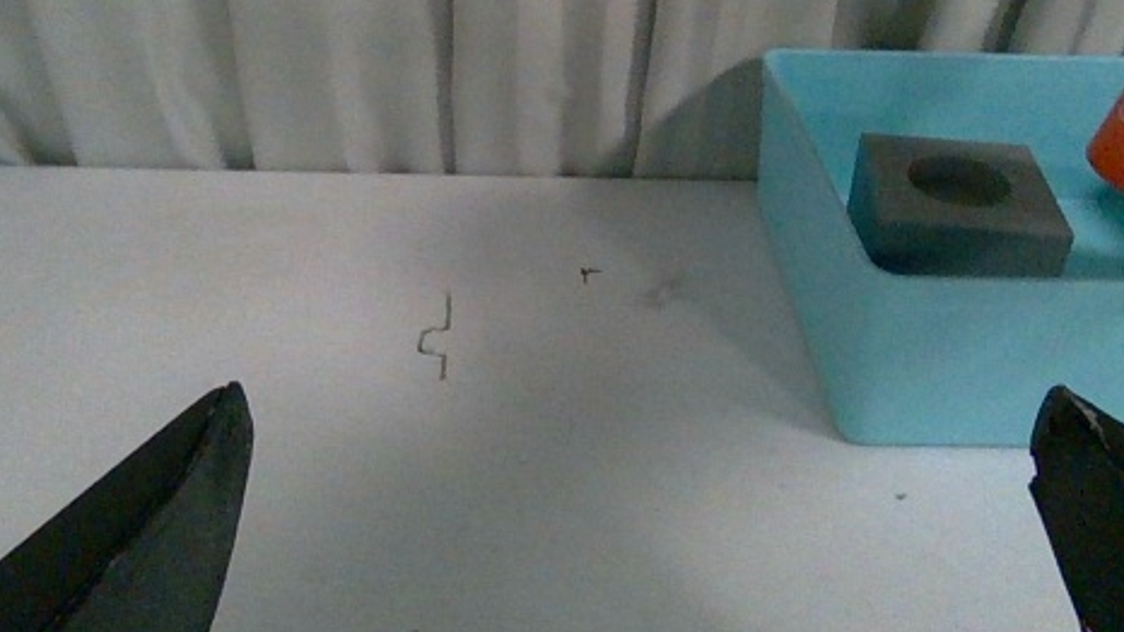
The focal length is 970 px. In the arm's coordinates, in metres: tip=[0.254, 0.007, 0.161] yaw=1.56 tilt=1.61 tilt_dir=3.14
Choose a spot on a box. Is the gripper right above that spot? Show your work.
Box: pixel (929, 360)
Going straight down, the gripper lands: below the picture
Offset right in the picture ≈ 0.168 m
Offset up in the picture ≈ 0.253 m
Picture right, in the arm's axes = (cos(yaw), sin(yaw)) = (cos(1.56), sin(1.56)) = (0.011, 1.000)
Picture up, in the arm's axes = (-sin(yaw), cos(yaw)) = (-1.000, 0.011)
Move = offset right × picture right + offset up × picture up = 0.168 × (0.011, 1.000) + 0.253 × (-1.000, 0.011) = (-0.251, 0.171) m
New position = tip + move = (0.254, 0.007) + (-0.251, 0.171) = (0.003, 0.178) m
Distance to move = √((-0.251)² + 0.171²) = 0.304 m
Lined up (within 0.02 m)? 0.304 ≥ 0.02, so no
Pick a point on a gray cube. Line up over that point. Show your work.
Gray cube: pixel (939, 206)
Going straight down, the gripper lands: below the picture
Offset right in the picture ≈ 0.194 m
Offset up in the picture ≈ 0.334 m
Picture right, in the arm's axes = (cos(yaw), sin(yaw)) = (cos(1.56), sin(1.56)) = (0.011, 1.000)
Picture up, in the arm's axes = (-sin(yaw), cos(yaw)) = (-1.000, 0.011)
Move = offset right × picture right + offset up × picture up = 0.194 × (0.011, 1.000) + 0.334 × (-1.000, 0.011) = (-0.332, 0.198) m
New position = tip + move = (0.254, 0.007) + (-0.332, 0.198) = (-0.078, 0.205) m
Distance to move = √((-0.332)² + 0.198²) = 0.387 m
Lined up before the move (within 0.02 m)? 0.387 ≥ 0.02, so no
